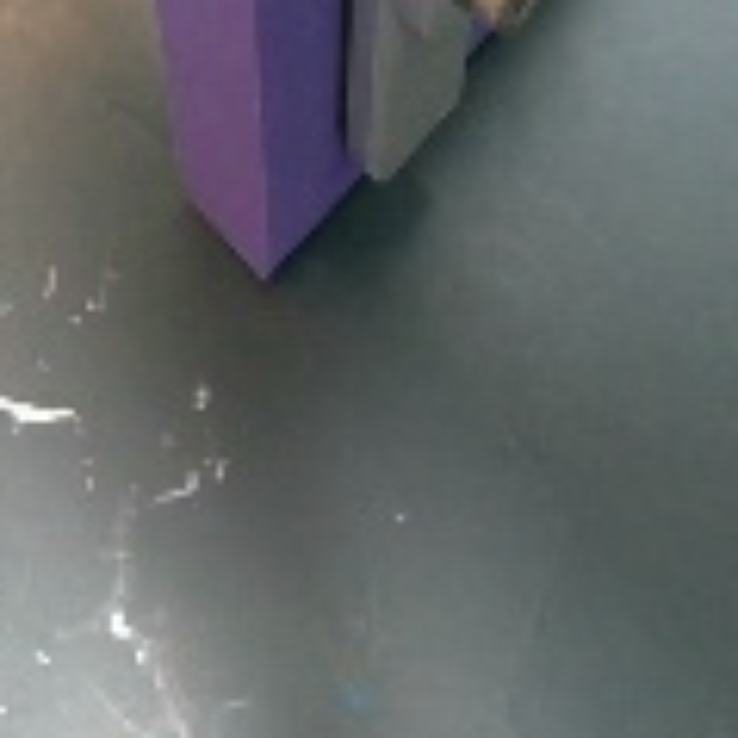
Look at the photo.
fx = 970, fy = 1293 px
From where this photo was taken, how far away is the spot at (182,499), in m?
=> The spot at (182,499) sits about 0.137 m away.
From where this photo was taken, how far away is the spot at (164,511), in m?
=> The spot at (164,511) sits about 0.136 m away.
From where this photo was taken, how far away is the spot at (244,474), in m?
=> The spot at (244,474) sits about 0.139 m away.
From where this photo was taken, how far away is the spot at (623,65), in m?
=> The spot at (623,65) sits about 0.170 m away.
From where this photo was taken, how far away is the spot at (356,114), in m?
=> The spot at (356,114) sits about 0.141 m away.
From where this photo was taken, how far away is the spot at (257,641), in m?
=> The spot at (257,641) sits about 0.132 m away.
